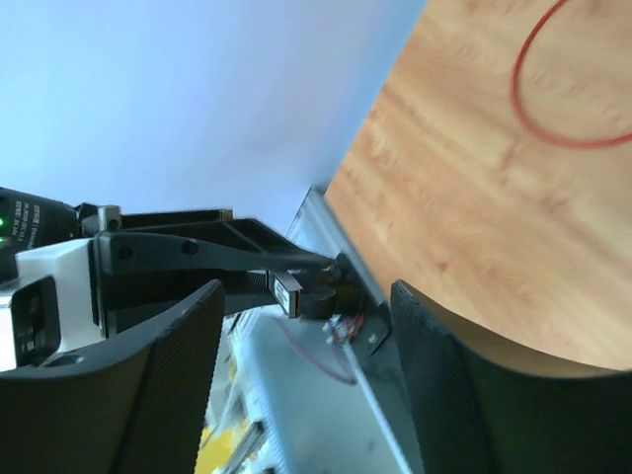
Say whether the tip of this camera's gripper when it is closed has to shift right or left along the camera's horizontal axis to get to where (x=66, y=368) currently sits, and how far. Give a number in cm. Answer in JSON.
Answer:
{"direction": "left", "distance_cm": 4.3}

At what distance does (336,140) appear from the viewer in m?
0.835

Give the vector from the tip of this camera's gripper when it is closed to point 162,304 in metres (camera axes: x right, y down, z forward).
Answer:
(-0.083, 0.019, 0.065)

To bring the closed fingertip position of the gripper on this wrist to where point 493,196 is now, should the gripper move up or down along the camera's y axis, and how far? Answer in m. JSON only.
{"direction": "up", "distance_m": 0.071}

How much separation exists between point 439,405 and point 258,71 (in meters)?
0.695

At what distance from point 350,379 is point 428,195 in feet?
1.160

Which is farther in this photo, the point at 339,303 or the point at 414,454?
the point at 339,303

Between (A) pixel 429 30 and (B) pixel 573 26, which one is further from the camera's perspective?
(A) pixel 429 30

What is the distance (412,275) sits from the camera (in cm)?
59.8

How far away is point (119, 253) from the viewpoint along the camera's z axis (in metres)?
0.199

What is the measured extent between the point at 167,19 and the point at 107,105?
0.175 meters

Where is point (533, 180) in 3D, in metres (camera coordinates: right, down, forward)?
(0.264, -0.065, 0.451)

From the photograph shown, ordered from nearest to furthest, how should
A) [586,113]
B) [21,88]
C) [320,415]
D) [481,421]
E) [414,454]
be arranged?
[481,421], [586,113], [414,454], [21,88], [320,415]

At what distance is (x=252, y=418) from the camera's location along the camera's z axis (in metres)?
1.015

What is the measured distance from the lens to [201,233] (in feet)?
0.777

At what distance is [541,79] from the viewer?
1.502 ft

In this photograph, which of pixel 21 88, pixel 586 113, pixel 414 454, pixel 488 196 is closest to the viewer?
pixel 586 113

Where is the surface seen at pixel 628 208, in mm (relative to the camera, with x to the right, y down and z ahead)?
(308, -26, 367)

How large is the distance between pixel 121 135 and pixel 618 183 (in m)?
0.724

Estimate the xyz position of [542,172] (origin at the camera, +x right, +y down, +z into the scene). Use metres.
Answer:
(0.270, -0.074, 0.443)

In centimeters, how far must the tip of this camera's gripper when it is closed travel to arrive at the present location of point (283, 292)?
7.1

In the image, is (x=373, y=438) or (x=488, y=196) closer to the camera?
(x=488, y=196)

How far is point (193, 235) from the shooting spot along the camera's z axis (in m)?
0.232

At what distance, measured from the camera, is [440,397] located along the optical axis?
0.304 feet

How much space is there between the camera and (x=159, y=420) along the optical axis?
87 mm

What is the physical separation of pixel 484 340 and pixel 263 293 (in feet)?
0.503

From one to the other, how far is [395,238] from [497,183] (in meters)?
0.193
